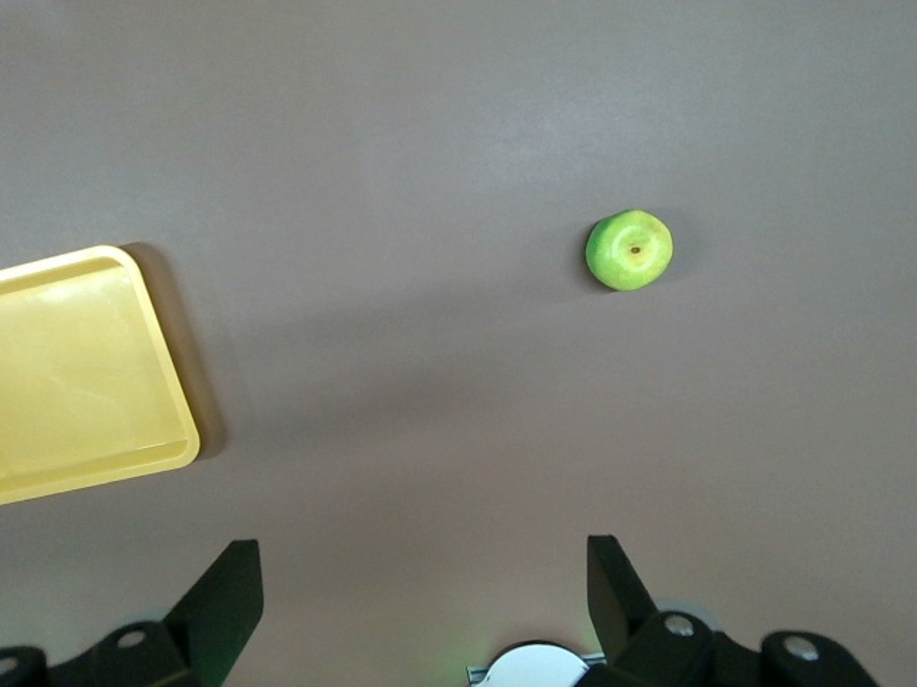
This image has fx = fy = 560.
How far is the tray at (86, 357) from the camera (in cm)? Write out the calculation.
Physical size ≈ 26.5 cm
Edge pixels: (56, 258), (103, 482)
Size in the image = √((103 - 56)² + (482 - 258)²) = 229 px
Distance from the camera = focal length · physical size / size in the image = 560 · 26.5 / 229 = 64.8 cm
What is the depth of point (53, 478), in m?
0.668
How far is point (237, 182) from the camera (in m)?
0.590
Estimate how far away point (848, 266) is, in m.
0.580
